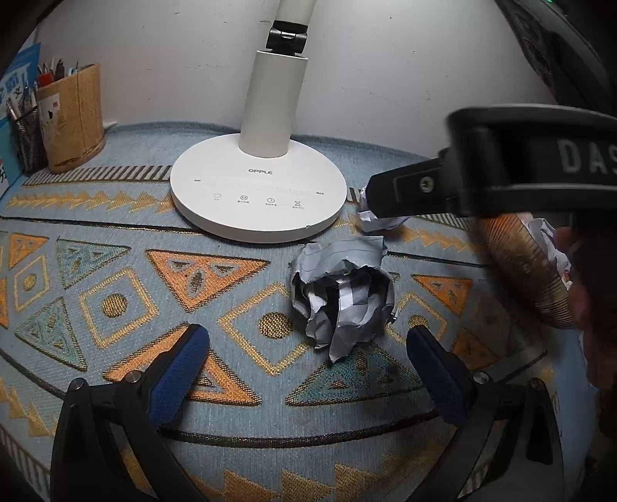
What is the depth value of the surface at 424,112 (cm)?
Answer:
Roughly 23.8 centimetres from the viewpoint.
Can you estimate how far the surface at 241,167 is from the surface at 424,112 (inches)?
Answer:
Close to 9.5 inches.
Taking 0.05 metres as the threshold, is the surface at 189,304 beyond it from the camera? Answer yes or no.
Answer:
yes
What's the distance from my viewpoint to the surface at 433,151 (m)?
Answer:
Looks like 0.282 metres.
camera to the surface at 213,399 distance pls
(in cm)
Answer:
I'd estimate 9.3 centimetres.
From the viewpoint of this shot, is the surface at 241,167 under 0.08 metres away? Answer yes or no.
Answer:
no
